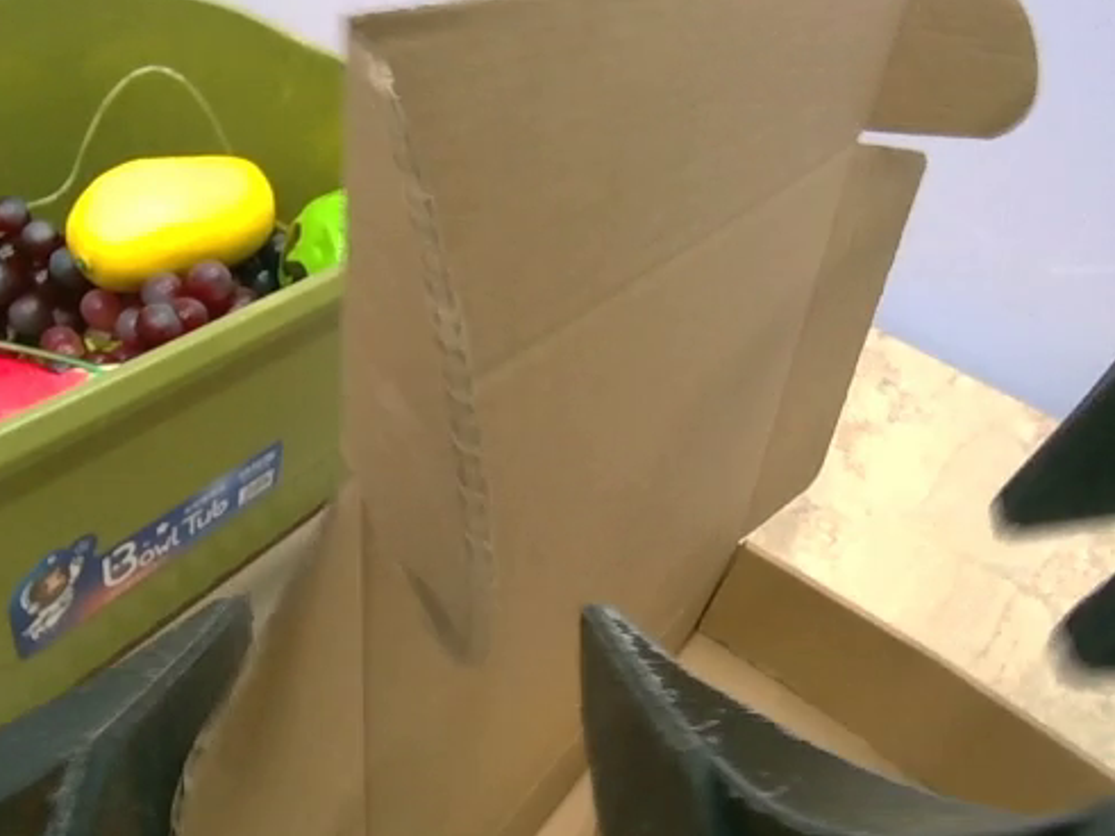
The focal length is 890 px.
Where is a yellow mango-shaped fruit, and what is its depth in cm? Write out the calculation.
Pixel: (153, 216)
Endpoints: (67, 243), (271, 188)
Apparent size = sqrt((271 - 67)**2 + (243 - 188)**2) = 211 px
Physical size ~ 10.6 cm
Distance = focal length * physical size / apparent size = 890 * 10.6 / 211 = 44.7 cm
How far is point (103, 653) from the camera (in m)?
0.333
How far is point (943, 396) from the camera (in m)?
0.660
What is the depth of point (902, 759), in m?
0.404
